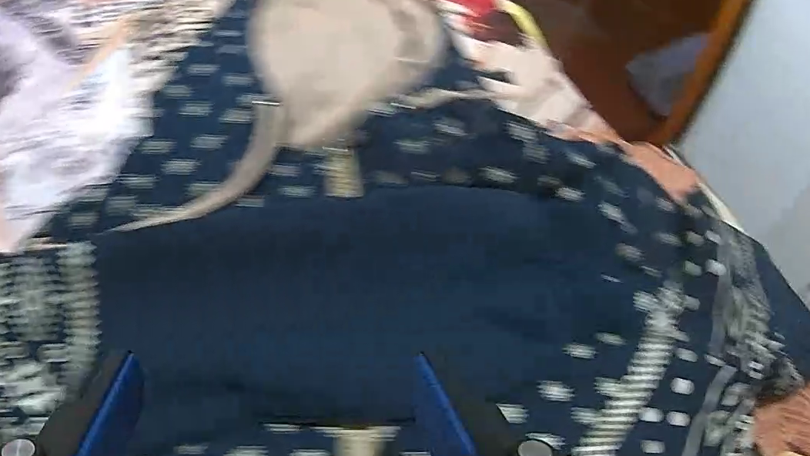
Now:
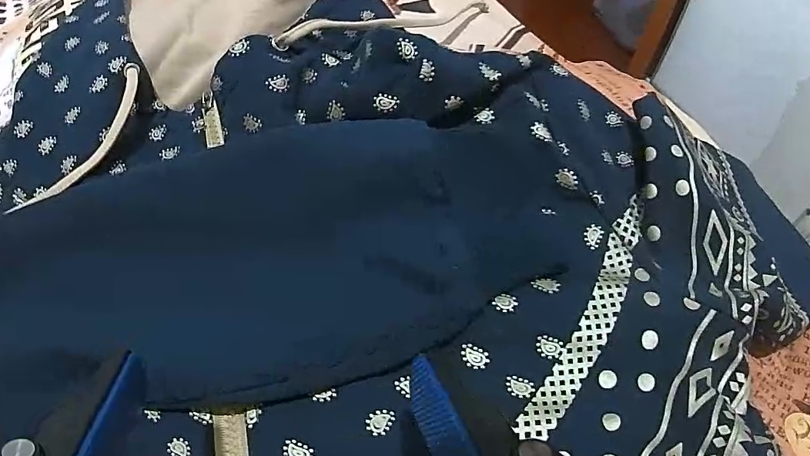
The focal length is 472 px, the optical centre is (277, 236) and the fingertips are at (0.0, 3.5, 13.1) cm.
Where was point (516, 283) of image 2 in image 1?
[584, 335]
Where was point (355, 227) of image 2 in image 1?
[473, 280]
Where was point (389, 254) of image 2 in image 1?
[494, 305]
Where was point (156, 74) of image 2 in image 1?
[287, 114]
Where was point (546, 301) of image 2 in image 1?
[604, 350]
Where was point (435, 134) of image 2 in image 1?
[540, 208]
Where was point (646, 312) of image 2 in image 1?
[678, 364]
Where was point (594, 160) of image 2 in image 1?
[647, 238]
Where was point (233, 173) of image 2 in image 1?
[375, 221]
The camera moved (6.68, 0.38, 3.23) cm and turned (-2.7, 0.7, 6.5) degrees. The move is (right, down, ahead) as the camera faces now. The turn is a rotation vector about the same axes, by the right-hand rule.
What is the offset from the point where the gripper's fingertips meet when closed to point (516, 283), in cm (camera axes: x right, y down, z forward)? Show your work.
Same point in image 1: (584, 335)
Lens distortion: too large to triangulate
Estimated depth ~ 18.7 cm
Right of the camera ~ 10.4 cm
Down from the camera ~ 2.1 cm
Offset = (right, down, depth) - fingertips = (10.4, 2.1, 18.7) - (0.0, 3.5, 13.1) = (10.4, -1.4, 5.6) cm
Is that point where the fingertips would close? no
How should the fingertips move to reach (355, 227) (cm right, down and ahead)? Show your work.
Same point in image 1: (473, 280)
Lens distortion: too large to triangulate
Estimated depth ~ 20.6 cm
Right of the camera = (x - centre x) * depth / focal length = (355 - 277) * 20.6 / 472 = 3.4 cm
Down from the camera = (y - centre y) * depth / focal length = (227 - 236) * 20.6 / 472 = -0.4 cm
Offset = (right, down, depth) - fingertips = (3.4, -0.4, 20.6) - (0.0, 3.5, 13.1) = (3.4, -3.9, 7.5) cm
Is that point where the fingertips would close? no
